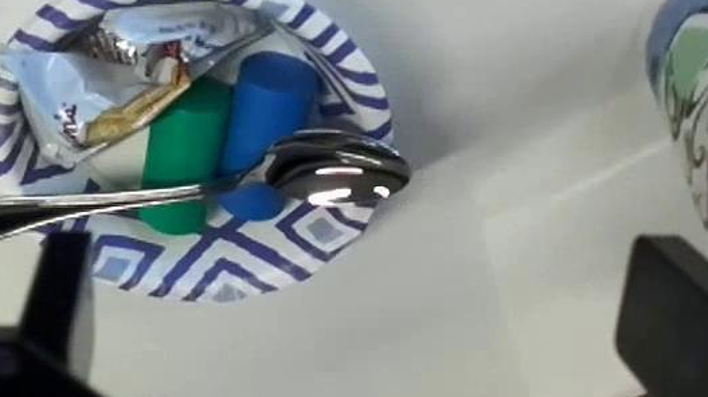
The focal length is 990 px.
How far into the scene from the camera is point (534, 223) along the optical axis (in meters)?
0.438

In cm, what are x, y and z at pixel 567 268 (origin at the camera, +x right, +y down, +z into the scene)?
(9.1, 3.1, 45.7)

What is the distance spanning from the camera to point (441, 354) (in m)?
0.487

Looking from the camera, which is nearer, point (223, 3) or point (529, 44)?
point (223, 3)

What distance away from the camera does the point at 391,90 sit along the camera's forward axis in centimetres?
39.0

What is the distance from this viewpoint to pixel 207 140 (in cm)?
36.2

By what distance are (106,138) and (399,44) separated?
116mm

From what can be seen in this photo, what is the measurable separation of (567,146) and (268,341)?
164mm

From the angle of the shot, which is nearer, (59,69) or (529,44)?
(59,69)

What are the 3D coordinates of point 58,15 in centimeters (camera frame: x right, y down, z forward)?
(-9.8, -6.1, 31.6)

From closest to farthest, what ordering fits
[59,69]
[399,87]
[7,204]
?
1. [59,69]
2. [7,204]
3. [399,87]

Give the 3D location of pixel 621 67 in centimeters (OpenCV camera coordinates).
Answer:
(9.8, -4.9, 39.3)

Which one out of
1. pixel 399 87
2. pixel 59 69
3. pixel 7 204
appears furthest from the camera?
pixel 399 87

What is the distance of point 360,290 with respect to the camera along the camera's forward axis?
1.497 feet

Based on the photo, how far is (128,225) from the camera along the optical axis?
39.9 centimetres

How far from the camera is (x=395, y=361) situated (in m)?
0.488

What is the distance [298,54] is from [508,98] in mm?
85

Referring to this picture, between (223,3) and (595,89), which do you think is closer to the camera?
(223,3)

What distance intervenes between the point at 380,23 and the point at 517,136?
77 mm

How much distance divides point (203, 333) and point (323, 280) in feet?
0.214

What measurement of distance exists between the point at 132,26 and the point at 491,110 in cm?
15.1

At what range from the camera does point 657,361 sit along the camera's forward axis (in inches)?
6.37

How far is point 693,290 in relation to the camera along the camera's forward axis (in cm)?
15.1
